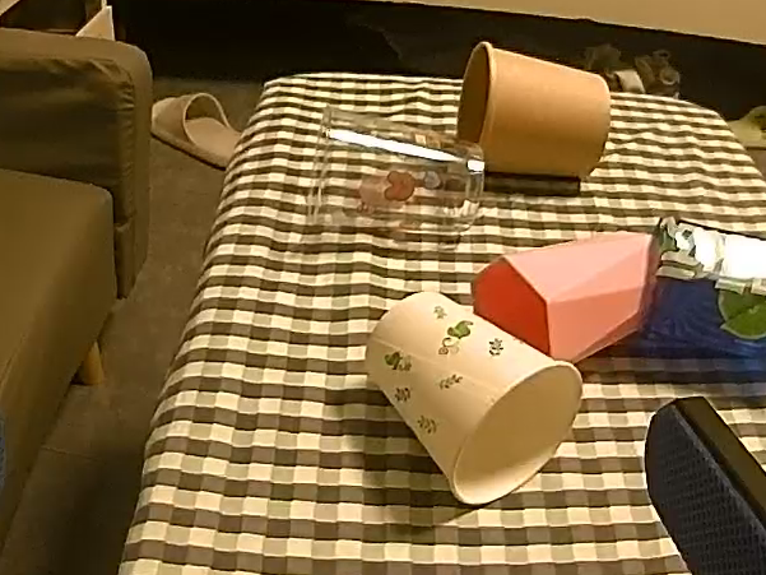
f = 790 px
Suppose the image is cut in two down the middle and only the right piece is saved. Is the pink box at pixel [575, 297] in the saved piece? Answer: Yes.
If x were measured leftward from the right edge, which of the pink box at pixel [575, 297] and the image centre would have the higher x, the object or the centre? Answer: The centre.
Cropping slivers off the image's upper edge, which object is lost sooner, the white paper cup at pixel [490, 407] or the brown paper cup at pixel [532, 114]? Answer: The brown paper cup.
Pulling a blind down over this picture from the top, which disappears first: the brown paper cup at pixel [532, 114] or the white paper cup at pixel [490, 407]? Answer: The brown paper cup.
